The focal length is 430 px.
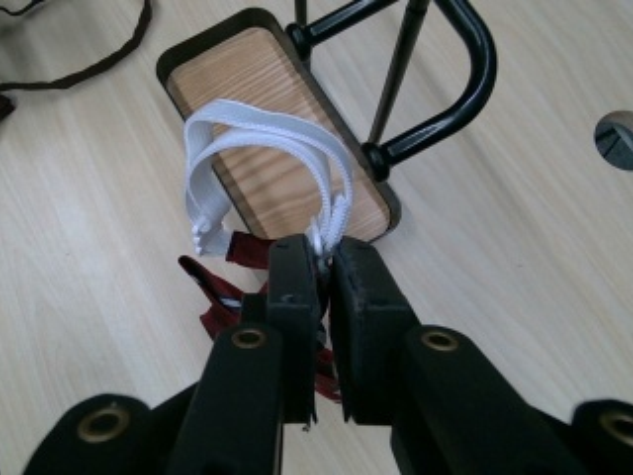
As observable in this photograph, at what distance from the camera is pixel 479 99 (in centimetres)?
13.5

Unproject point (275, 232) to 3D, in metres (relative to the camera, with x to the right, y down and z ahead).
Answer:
(-0.030, -0.004, 0.309)

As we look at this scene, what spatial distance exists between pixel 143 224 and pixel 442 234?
0.222 metres

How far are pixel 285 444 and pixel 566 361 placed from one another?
8.02 inches

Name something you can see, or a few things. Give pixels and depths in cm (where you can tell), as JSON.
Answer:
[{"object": "white strap", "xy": [254, 127], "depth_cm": 10.3}, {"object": "red bow tie", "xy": [218, 287]}]

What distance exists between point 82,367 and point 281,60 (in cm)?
27.2

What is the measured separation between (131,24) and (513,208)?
0.337 m

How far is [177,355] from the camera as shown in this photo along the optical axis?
0.297m

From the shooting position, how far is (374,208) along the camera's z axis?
1.034 ft

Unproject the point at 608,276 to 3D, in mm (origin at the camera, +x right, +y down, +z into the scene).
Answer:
(209, 28, 329)

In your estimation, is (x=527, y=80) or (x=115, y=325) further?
(x=527, y=80)

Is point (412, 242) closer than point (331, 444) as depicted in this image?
No

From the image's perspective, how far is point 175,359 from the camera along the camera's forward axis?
0.971 feet

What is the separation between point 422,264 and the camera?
0.322m

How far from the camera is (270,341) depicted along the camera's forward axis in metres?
0.069

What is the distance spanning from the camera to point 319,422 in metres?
0.296

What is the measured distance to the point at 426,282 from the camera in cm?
32.0
